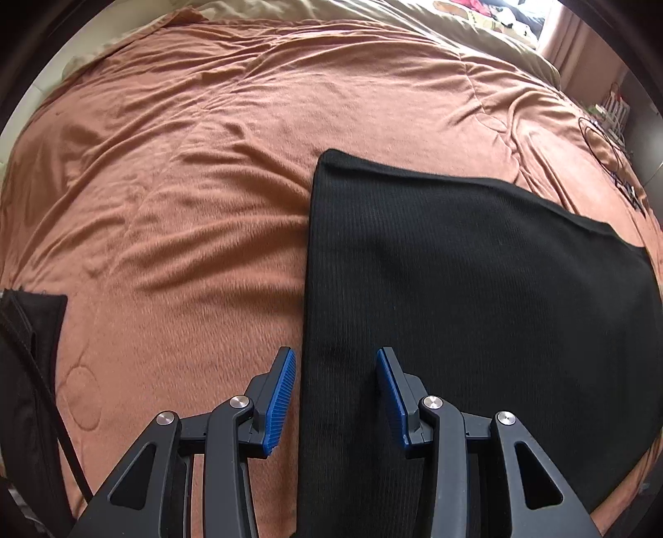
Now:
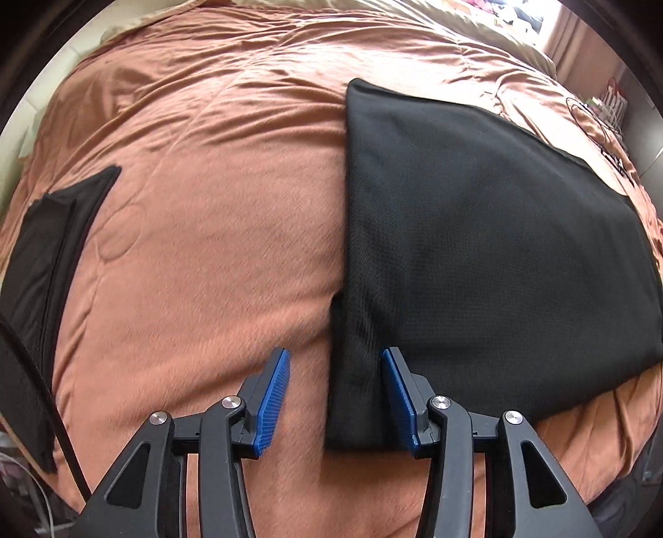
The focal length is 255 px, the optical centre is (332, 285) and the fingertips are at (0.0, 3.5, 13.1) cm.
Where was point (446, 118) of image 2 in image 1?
[445, 217]
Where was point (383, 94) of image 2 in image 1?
[364, 176]
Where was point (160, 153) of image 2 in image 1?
[99, 286]
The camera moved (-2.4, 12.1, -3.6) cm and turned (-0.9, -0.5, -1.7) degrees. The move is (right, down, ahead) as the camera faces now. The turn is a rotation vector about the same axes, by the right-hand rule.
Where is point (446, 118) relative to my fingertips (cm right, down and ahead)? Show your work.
Match in image 1: (445, 217)
Lens distortion: too large to triangulate
Depth ≈ 19.2 cm
Right of the camera ≈ 11.2 cm
Down from the camera ≈ -16.4 cm
From the fingertips = (right, down, depth) - fingertips = (11.2, -16.4, 19.2) - (0.0, 3.5, 13.1) = (11.2, -19.9, 6.1) cm
Would the fingertips close on that exact spot? no
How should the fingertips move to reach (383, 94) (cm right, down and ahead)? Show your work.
Match in image 1: (364, 176)
Lens distortion: too large to triangulate
Depth ≈ 20.7 cm
Right of the camera ≈ 5.3 cm
Down from the camera ≈ -20.0 cm
From the fingertips = (right, down, depth) - fingertips = (5.3, -20.0, 20.7) - (0.0, 3.5, 13.1) = (5.3, -23.5, 7.6) cm
Would the fingertips close on that exact spot? no
